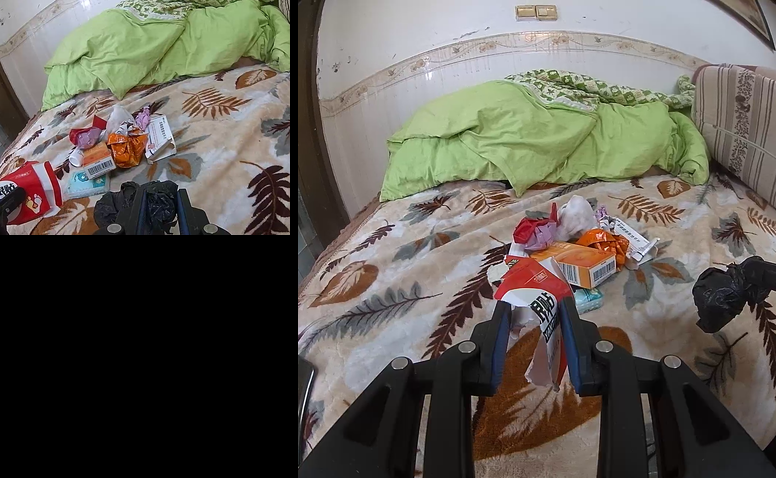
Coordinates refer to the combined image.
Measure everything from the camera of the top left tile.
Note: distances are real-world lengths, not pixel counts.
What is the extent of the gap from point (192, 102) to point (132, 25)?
0.394 meters

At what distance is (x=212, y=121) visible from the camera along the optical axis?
32.4 cm

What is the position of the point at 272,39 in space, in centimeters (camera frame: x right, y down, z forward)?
(43.6, -30.3, 48.8)

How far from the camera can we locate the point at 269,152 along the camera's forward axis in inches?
8.43

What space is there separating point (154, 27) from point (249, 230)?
0.631 meters

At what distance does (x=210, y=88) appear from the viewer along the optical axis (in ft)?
1.488

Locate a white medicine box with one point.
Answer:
(161,138)

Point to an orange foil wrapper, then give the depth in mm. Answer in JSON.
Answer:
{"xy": [127, 150], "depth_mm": 281}

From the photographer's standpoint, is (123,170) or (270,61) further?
(270,61)

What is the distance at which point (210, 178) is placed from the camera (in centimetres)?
21.2

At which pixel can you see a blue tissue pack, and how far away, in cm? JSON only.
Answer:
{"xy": [87, 182], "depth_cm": 26.3}

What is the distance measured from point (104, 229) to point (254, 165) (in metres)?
0.214

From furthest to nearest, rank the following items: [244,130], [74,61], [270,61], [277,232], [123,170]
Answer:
1. [74,61]
2. [270,61]
3. [123,170]
4. [244,130]
5. [277,232]

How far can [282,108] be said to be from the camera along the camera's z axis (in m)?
0.282

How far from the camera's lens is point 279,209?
0.446 feet

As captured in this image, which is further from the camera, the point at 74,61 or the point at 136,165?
the point at 74,61

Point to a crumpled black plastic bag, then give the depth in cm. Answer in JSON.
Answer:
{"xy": [159, 207], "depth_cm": 10.7}

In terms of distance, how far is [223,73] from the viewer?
1.729ft

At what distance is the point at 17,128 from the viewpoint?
0.995 meters

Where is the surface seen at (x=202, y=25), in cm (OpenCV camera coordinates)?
(19.2, -33.3, 56.0)

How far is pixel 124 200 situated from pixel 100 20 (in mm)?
732
